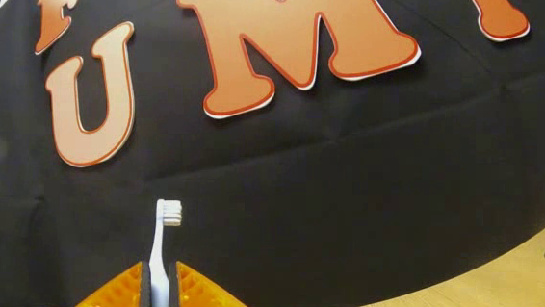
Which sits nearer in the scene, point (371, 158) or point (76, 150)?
point (371, 158)

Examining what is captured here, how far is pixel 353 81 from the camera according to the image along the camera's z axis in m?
0.454

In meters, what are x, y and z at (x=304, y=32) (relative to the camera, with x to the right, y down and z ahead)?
(0.065, -0.214, 0.463)

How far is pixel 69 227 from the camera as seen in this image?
523mm

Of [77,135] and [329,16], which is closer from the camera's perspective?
[329,16]

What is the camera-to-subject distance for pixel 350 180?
450 millimetres

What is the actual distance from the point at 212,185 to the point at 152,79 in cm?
24.6

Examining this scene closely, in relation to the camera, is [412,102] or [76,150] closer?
[412,102]

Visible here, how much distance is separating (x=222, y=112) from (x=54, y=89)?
443 mm

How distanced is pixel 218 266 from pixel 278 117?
0.285 metres

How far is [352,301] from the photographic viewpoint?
1.425ft

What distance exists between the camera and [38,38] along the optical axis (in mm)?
614

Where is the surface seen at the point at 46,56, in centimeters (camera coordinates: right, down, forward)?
(-56.4, -29.3, 59.9)

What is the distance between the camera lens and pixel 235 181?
481 millimetres

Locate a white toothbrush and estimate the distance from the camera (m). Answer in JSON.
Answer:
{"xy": [158, 275], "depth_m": 0.127}

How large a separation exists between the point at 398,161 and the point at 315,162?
0.131 m

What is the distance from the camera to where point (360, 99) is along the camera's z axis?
1.484 feet

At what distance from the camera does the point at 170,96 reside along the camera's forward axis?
50.7 cm
